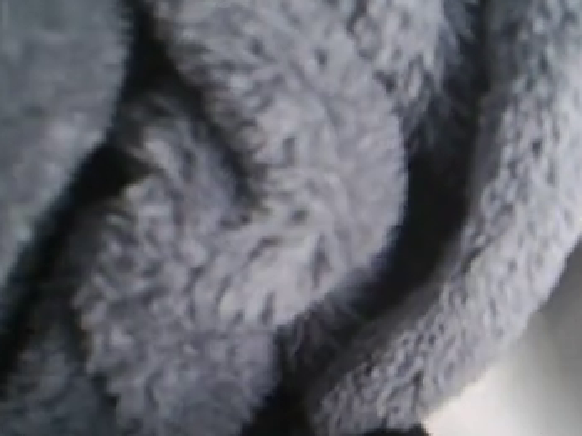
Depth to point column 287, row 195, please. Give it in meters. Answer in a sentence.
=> Along the camera's viewing axis, point column 287, row 195 is 0.085 meters out.
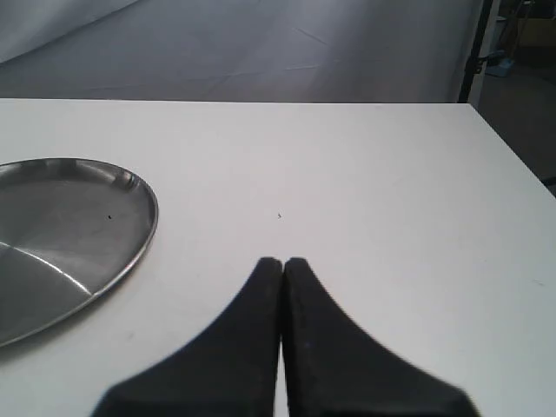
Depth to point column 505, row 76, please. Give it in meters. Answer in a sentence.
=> Along the camera's viewing axis, point column 505, row 76 is 2.845 meters out.
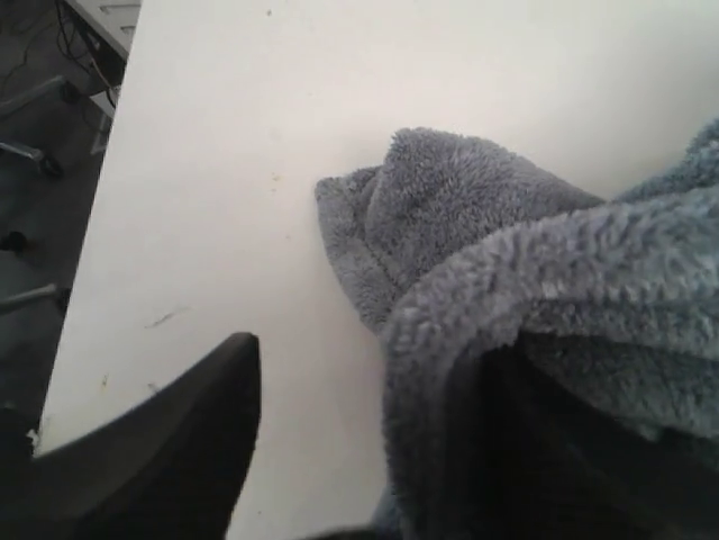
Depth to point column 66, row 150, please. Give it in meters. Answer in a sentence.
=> Along the camera's viewing axis, point column 66, row 150 is 1.933 meters out.
